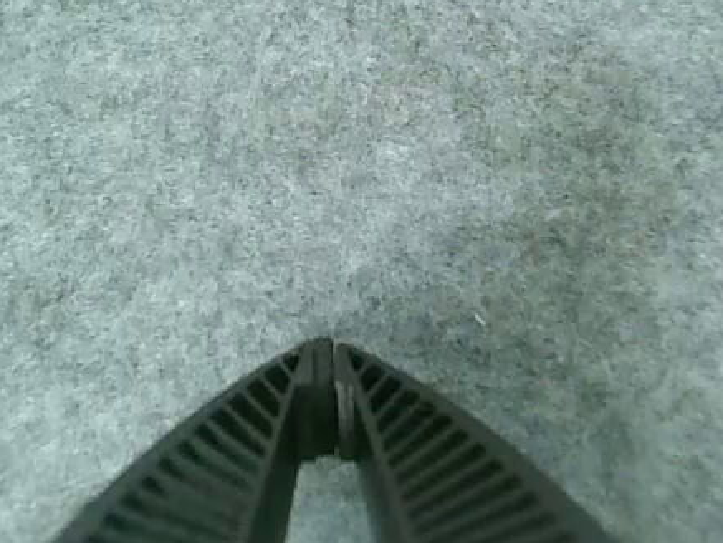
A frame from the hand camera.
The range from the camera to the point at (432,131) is 17.8 centimetres.
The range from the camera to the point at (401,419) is 10.7 centimetres.
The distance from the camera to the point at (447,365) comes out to 16.2 centimetres.
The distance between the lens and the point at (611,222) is 17.0 centimetres.
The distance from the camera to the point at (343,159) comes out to 17.6 centimetres.
